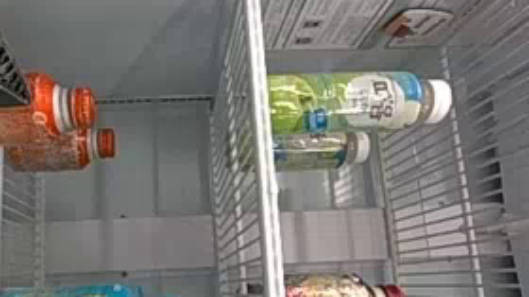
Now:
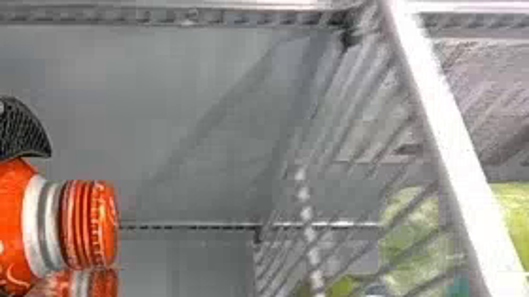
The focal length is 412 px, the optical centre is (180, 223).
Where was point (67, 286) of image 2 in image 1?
[84, 139]
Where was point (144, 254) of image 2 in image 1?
[132, 121]
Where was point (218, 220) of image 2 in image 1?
[183, 93]
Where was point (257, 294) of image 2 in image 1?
[211, 145]
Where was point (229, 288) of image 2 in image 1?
[193, 143]
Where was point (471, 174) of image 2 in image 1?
[261, 75]
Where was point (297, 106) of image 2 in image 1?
[221, 17]
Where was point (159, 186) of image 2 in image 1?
[138, 71]
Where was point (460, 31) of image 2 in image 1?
out of view
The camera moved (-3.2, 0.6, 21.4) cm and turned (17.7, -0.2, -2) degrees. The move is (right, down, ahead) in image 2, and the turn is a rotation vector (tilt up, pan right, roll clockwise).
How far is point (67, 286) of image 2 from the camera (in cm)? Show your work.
In image 1: (84, 139)
Lens distortion: small
Without the rotation = (84, 139) rotated by (-17.7, 0.2, 2) degrees = (88, 264)
Disparity in y = 264 - 286 = -22 px
Pixels from centre = 264 - 223 = 41 px
Depth = (focal length · move down - pixels from centre · move ahead) / disparity = (412 · 0.6 - 41 · 21.4) / (-22) = (247.2 - 877.4) / (-22) = -630.2 / (-22) = 28.6 cm
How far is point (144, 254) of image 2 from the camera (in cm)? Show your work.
In image 1: (132, 121)
Lens distortion: small
Without the rotation = (132, 121) rotated by (-17.7, 0.2, 2) degrees = (136, 249)
Disparity in x = 136 - 144 = -8 px, too small to triangulate
Depth ≈ 50.2 cm
